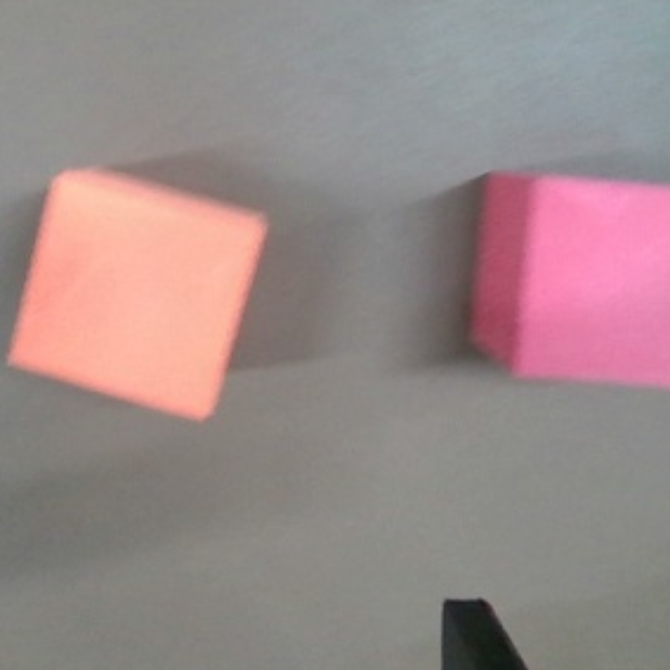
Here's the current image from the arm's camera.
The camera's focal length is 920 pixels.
Which way, right or left in the camera's view, would the pink block at (602,277) move if kicked on the side turned away from the orange cube at (142,270)? Answer: left
If the pink block at (602,277) were nudged slightly leftward in the image, would it get farther sideways from the orange cube at (142,270)? Answer: no
